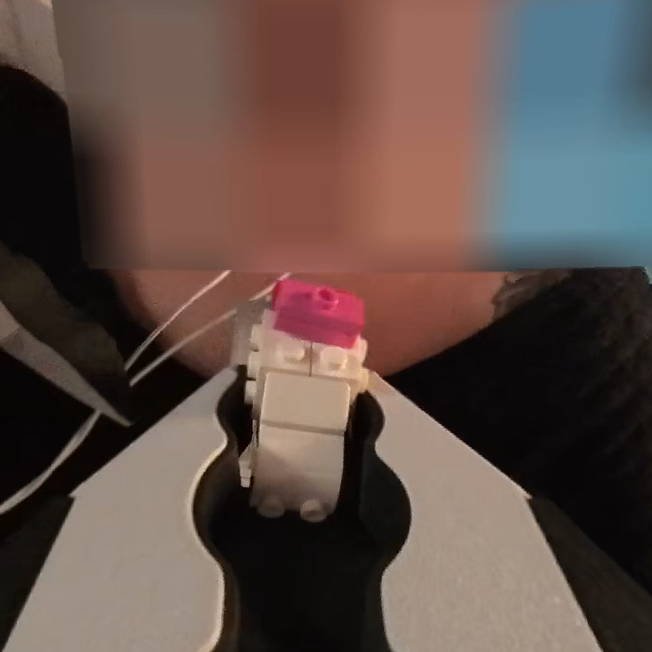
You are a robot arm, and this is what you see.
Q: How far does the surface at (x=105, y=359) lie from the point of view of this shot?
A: 16.5 cm
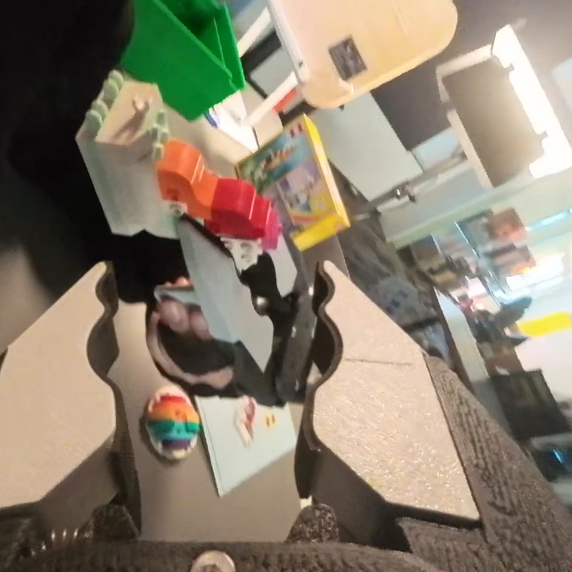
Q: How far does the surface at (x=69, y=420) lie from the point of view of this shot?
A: 6.8 cm
